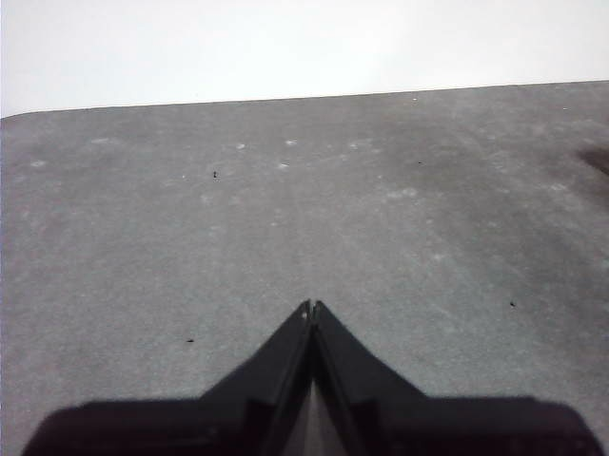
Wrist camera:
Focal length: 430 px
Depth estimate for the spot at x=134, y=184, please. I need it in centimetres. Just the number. 46.0
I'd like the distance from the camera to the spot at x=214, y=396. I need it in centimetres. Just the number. 7.9
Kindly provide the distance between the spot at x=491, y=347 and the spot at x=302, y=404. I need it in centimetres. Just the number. 19.5
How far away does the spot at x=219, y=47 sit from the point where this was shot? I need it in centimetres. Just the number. 65.8
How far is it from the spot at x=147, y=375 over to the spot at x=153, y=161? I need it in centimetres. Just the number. 31.8
